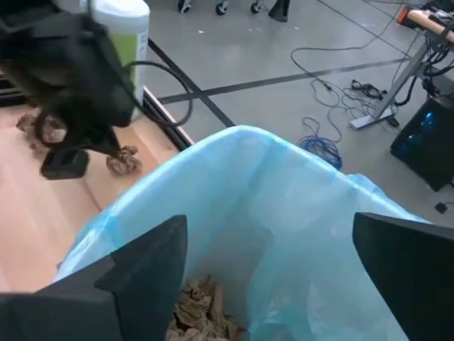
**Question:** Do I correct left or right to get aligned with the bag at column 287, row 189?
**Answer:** right

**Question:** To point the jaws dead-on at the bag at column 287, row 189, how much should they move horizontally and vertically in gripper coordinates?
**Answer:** 2.5 cm right, 4.0 cm down

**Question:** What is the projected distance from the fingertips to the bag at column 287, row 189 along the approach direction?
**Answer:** approximately 12.1 cm

